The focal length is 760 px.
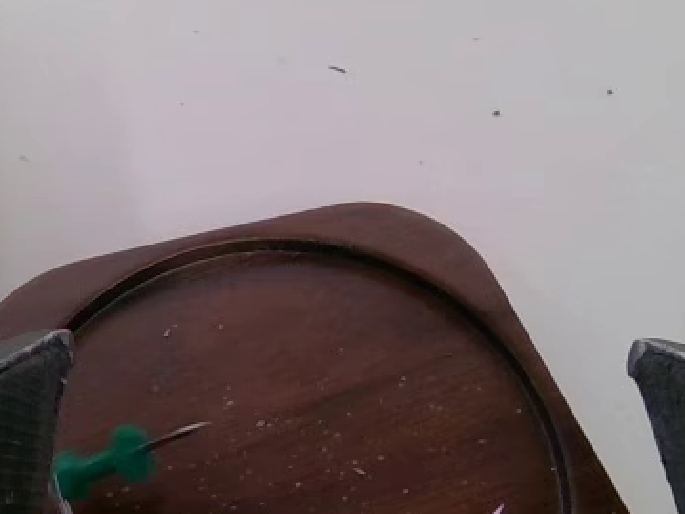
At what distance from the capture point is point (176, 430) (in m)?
0.12

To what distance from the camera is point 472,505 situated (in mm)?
118

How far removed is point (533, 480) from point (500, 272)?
0.05 meters

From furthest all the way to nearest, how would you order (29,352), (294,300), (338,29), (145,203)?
(338,29) > (145,203) > (294,300) > (29,352)

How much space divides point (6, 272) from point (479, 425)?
9.5 cm

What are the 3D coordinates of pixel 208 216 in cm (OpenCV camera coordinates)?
(-2.9, -0.9, 16.2)

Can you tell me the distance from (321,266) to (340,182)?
33mm

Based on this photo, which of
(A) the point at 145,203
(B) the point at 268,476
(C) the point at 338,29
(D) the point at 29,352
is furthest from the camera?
(C) the point at 338,29

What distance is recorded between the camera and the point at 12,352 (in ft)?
0.26

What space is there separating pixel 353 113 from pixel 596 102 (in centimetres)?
5.8

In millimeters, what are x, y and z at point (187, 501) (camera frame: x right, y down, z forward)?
(-24, 39, 113)

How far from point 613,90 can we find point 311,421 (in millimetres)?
121

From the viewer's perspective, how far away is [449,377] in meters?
0.13

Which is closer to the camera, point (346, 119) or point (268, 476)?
point (268, 476)

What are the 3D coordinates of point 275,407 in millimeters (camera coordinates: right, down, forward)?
(-11, 26, 125)

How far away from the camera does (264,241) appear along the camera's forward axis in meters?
0.14

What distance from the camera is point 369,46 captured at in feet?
0.66

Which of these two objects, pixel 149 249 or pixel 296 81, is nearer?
pixel 149 249

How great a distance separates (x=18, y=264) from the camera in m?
0.14

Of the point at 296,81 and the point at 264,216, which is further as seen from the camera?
the point at 296,81

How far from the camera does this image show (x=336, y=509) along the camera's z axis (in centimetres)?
11.5

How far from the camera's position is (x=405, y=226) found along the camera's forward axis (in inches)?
5.92

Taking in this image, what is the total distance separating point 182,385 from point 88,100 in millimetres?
90
